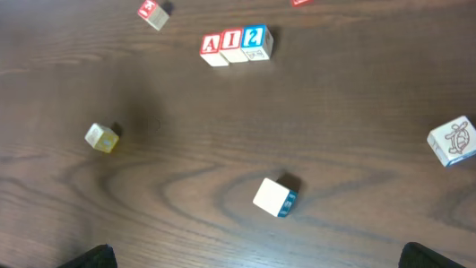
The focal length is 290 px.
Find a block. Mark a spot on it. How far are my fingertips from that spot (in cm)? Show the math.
Where the fingertips would meet: at (253, 266), depth: about 9.5 cm
Block: at (456, 142), depth: about 24.3 cm
Forward = object depth - fingertip depth = 24.3 - 9.5 = 14.8 cm
Right of the fingertips: about 17.1 cm
Down from the fingertips: about -4.9 cm
Straight-line distance = sqrt(forward^2 + right^2 + down^2) = sqrt(14.8^2 + 17.1^2 + (-4.9)^2) = 23.1 cm
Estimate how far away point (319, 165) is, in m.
0.315
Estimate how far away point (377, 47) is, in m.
0.318
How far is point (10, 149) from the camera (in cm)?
57.2
